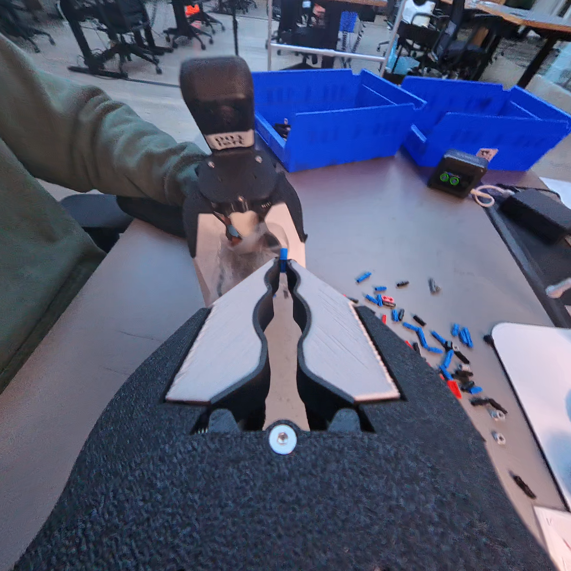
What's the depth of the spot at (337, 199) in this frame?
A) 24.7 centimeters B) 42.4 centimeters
B
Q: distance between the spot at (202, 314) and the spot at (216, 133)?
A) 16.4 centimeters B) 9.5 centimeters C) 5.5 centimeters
A
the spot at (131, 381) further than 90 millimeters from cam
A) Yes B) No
B
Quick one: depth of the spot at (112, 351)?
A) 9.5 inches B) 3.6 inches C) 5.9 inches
A
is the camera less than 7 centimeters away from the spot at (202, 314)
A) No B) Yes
A
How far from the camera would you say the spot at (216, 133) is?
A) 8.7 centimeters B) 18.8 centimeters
B
